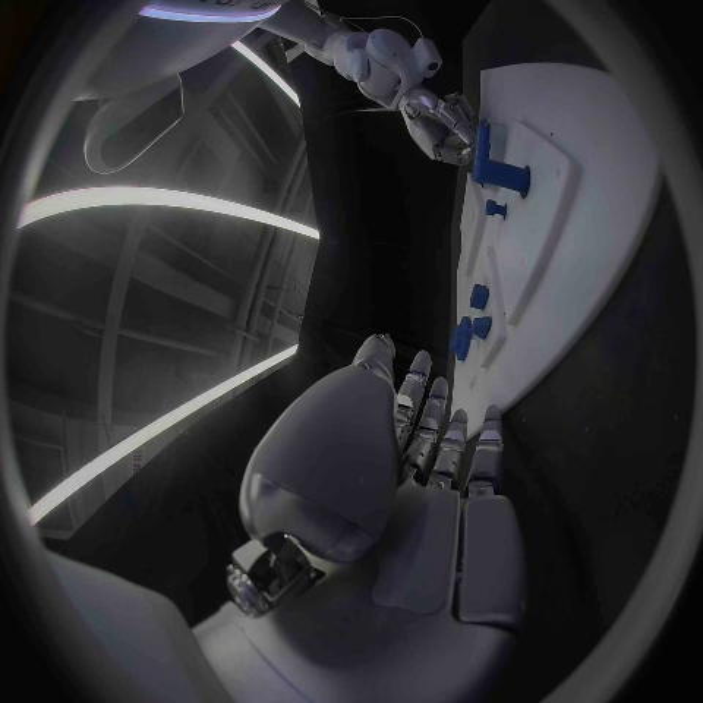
**Question:** I want to know how far the pegs at 481,327 is from the camera. (Unit: centimetres)
**Answer:** 15.5

**Question:** What's the z-distance of the point at 503,341 from the camera? (Unit: centimetres)
**Answer:** 13.2

**Question:** need distance the pegs at 481,327 to the point at 503,341
(Unit: centimetres)
**Answer:** 2.7

